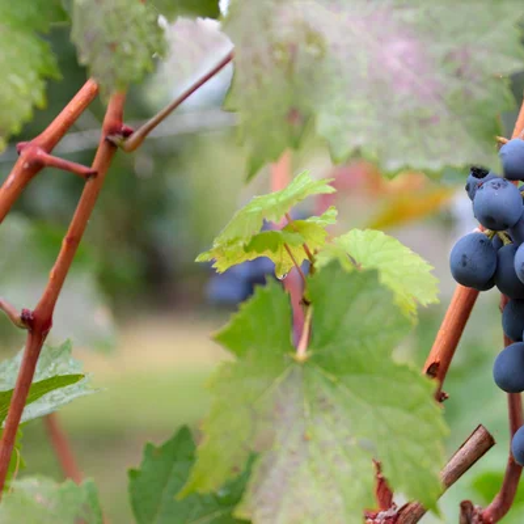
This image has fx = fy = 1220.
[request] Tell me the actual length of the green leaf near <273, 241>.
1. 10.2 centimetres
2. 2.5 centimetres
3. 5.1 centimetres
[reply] 3. 5.1 centimetres
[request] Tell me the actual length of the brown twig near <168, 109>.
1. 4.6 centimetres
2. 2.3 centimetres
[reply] 1. 4.6 centimetres
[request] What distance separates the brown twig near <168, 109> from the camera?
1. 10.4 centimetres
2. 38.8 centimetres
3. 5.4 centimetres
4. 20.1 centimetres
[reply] 2. 38.8 centimetres
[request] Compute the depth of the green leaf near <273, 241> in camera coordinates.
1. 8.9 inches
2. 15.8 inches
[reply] 2. 15.8 inches
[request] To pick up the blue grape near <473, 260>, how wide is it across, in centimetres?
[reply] 1.7 centimetres
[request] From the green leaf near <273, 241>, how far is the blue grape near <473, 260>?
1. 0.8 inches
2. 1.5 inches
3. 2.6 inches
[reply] 3. 2.6 inches
